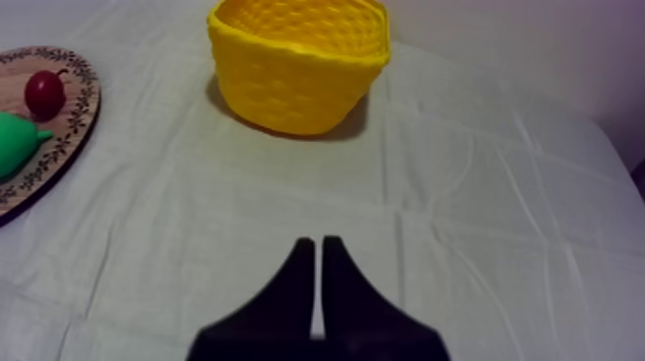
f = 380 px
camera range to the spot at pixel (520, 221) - 396 mm
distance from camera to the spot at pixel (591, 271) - 375 mm
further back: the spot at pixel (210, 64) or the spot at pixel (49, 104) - the spot at pixel (210, 64)
